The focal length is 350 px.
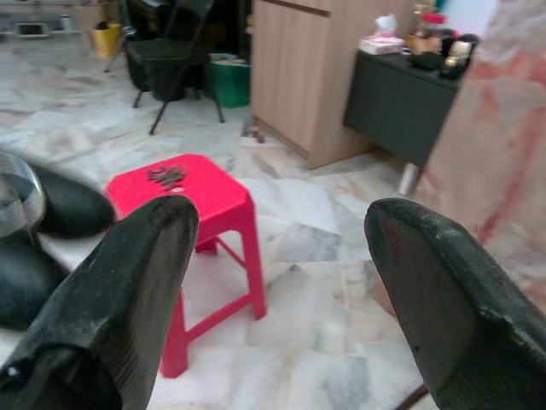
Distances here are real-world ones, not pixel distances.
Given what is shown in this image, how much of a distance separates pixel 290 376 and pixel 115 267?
0.932 metres

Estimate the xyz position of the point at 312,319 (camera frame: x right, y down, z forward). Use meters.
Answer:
(0.116, 0.357, 1.015)

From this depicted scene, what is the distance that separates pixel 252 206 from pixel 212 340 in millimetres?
421

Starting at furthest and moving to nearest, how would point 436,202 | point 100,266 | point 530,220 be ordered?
point 436,202
point 530,220
point 100,266

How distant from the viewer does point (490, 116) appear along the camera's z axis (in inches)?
20.30

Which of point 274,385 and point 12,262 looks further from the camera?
point 274,385

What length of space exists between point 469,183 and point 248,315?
705 mm

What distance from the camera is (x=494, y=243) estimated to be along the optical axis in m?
0.553

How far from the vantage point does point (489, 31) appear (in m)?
0.491

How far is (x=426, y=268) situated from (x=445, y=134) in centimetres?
58.6

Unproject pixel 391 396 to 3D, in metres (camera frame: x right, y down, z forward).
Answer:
(0.297, 0.499, 0.852)

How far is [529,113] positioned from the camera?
1.560 feet

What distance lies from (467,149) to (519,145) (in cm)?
7.4

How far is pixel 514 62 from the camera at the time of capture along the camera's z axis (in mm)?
475

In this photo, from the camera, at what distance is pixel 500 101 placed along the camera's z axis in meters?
0.500

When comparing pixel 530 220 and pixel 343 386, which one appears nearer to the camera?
pixel 530 220

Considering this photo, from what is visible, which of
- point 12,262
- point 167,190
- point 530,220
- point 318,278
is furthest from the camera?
point 318,278

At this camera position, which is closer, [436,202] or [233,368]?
[436,202]

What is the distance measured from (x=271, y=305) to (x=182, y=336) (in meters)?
0.323

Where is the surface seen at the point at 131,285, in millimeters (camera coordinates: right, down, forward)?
(-25, 15, 59)

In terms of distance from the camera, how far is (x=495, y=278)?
6.0cm

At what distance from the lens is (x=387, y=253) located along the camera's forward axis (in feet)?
0.295

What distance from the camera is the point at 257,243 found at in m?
0.844
